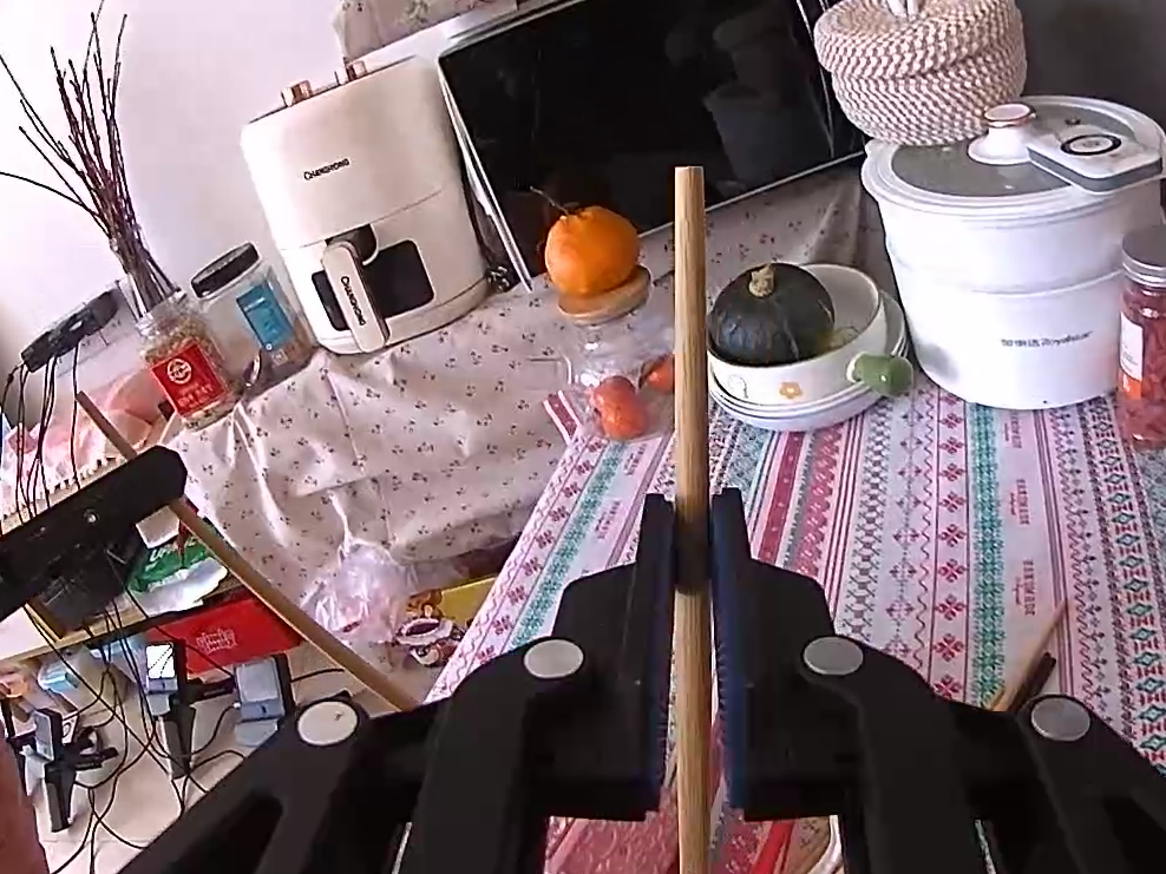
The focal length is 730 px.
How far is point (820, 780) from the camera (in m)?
0.065
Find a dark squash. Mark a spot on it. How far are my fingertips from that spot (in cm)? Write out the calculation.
Where the fingertips would meet: at (698, 540), depth ≈ 12.9 cm
Dark squash: at (774, 313), depth ≈ 55.0 cm
Forward = object depth - fingertip depth = 55.0 - 12.9 = 42.1 cm
Right of the fingertips ≈ 6.1 cm
Down from the fingertips ≈ -5.7 cm
Distance = sqrt(forward^2 + right^2 + down^2) = sqrt(42.1^2 + 6.1^2 + (-5.7)^2) = 42.9 cm
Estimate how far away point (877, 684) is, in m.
0.072
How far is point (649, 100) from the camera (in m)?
0.656
